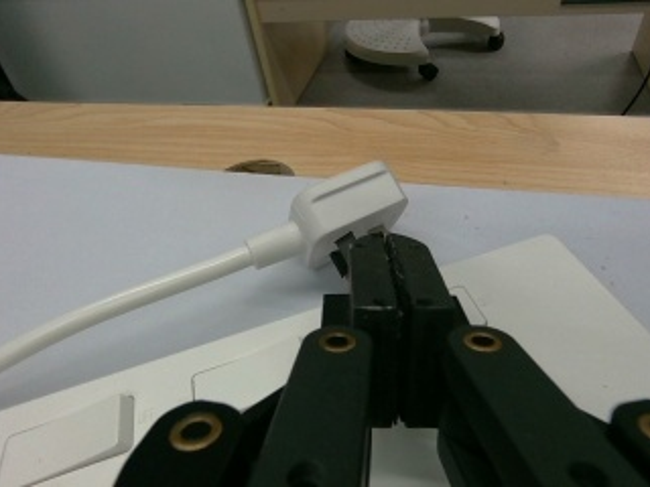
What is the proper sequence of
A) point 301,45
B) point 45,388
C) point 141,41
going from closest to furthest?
point 45,388 → point 141,41 → point 301,45

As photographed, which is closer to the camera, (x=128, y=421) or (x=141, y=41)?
(x=128, y=421)

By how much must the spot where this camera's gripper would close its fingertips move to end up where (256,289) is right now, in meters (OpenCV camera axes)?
(-0.039, 0.010, 0.050)

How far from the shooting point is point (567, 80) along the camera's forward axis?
1476 mm

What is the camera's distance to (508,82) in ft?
4.961

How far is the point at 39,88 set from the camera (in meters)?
1.590

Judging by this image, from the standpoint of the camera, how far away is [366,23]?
1.734m

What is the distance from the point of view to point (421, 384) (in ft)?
0.244

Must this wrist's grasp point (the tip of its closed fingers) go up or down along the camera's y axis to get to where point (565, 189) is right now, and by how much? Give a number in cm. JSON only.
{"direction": "up", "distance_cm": 3.2}

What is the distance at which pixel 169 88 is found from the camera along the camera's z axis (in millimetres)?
1476

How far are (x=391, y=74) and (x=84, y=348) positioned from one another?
169.3cm

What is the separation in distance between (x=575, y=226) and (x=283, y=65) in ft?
4.757

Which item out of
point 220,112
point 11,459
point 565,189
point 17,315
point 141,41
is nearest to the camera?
point 11,459

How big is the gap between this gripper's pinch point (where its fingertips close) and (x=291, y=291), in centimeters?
5.5

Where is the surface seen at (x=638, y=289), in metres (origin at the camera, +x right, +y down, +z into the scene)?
(0.101, 0.015, 0.136)

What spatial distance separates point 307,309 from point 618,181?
0.165 metres

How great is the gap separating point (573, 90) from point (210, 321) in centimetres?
163.0

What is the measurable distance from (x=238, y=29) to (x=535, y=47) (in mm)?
1152

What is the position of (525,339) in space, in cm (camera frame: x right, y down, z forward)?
(4.8, 2.3, 10.4)

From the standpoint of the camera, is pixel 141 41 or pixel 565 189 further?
pixel 141 41

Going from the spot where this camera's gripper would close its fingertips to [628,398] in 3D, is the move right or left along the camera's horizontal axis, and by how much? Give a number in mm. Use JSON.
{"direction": "right", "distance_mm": 51}

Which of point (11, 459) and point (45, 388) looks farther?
point (45, 388)

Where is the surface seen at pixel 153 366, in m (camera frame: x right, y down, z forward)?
(-0.043, 0.031, 0.114)

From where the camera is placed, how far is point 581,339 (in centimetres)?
10.2

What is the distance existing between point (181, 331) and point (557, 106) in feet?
4.986

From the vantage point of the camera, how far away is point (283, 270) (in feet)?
0.544

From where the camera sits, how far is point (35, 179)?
23.7cm
